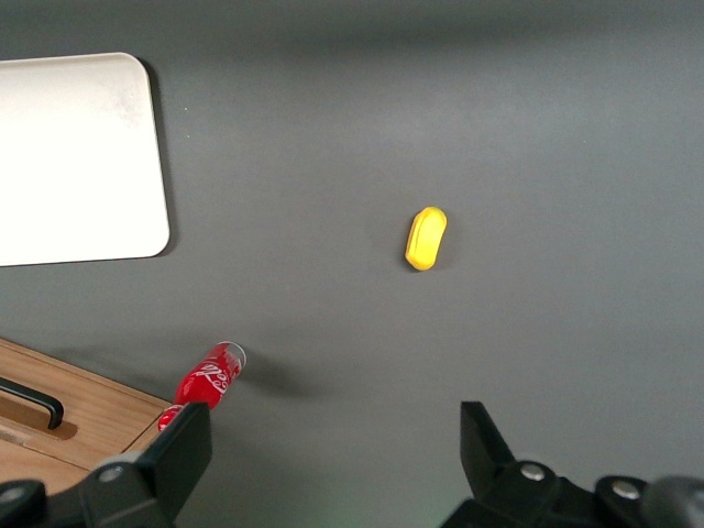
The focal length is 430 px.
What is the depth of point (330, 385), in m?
0.630
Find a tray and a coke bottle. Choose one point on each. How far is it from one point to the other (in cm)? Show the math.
Tray: at (78, 153), depth ~ 57.0 cm
Coke bottle: at (212, 373), depth ~ 52.4 cm
Gap in the image plane ~ 34.9 cm
Depth gap = 57.0 - 52.4 = 4.6 cm
Distance = sqrt(gap in the image plane**2 + depth gap**2) = sqrt(34.9**2 + 4.6**2) = 35.2 cm
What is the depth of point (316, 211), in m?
0.584
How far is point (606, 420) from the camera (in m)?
0.638
